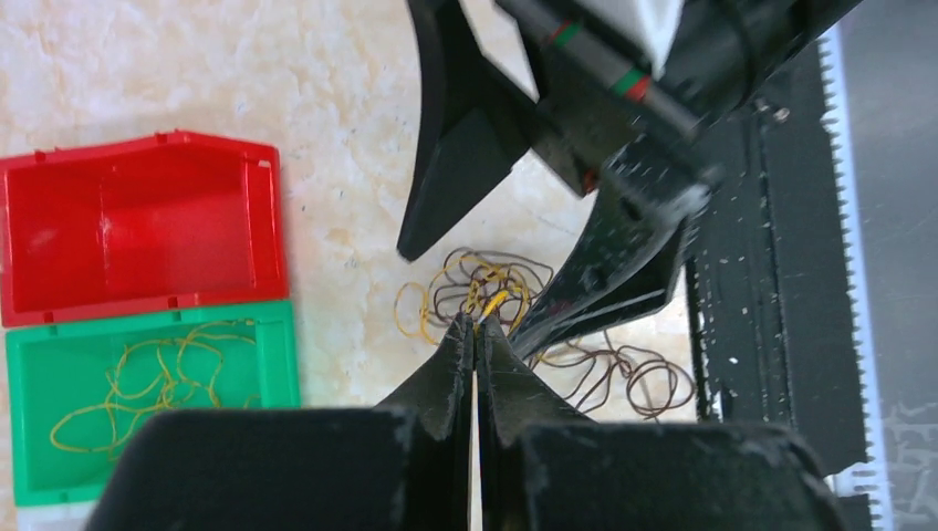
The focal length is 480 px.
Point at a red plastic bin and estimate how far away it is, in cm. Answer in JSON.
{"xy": [142, 227], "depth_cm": 40.2}
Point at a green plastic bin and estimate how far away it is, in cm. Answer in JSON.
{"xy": [60, 356], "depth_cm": 34.7}
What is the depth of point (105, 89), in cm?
41.1
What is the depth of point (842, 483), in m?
0.362
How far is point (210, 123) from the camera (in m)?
0.405
